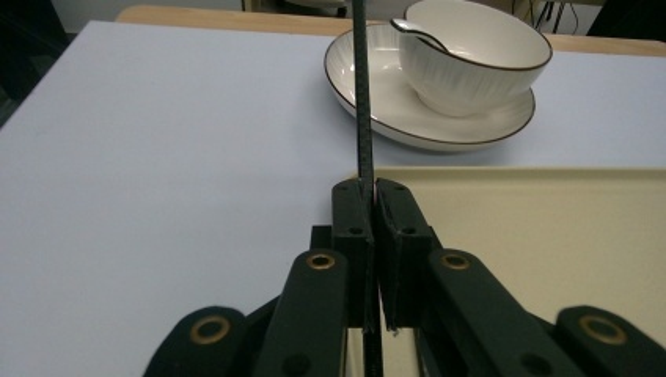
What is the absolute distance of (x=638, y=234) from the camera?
23.9 centimetres

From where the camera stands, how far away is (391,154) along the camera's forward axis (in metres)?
0.27

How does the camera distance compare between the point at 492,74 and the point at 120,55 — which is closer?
the point at 492,74

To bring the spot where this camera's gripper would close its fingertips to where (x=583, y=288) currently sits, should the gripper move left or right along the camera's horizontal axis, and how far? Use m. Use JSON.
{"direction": "right", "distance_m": 0.143}

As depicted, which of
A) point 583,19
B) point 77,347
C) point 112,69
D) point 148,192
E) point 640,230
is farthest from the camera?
point 583,19

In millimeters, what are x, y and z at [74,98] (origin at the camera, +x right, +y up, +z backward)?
(-206, 72, -269)

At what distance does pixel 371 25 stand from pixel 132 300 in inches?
12.16

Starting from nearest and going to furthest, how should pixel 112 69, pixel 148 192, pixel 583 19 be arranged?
1. pixel 148 192
2. pixel 112 69
3. pixel 583 19

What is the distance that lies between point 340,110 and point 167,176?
147 mm

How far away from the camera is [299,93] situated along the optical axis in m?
0.30

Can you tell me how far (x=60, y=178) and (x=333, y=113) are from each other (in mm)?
199

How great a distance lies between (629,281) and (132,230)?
306 mm

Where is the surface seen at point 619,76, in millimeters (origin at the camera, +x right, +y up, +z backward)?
(336, 132, -398)

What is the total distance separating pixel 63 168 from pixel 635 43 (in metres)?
0.74

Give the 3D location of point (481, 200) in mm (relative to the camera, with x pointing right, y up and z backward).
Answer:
(105, -8, -242)

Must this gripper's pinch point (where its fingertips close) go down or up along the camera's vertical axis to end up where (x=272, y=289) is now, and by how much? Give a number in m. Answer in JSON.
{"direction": "down", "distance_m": 0.048}

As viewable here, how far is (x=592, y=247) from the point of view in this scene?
227 millimetres

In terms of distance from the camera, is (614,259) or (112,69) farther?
(112,69)

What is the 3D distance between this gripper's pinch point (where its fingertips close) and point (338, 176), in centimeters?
13.3

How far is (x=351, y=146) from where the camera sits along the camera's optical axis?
0.27 m

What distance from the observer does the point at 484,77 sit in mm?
232

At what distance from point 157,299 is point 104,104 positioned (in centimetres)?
17.9

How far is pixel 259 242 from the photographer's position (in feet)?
0.67

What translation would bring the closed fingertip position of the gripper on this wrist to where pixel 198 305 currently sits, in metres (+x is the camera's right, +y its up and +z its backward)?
(-0.079, -0.053, -0.062)

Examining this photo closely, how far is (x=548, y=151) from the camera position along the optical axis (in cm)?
29.0

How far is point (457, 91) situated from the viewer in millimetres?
245

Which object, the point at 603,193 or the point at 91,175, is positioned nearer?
the point at 91,175
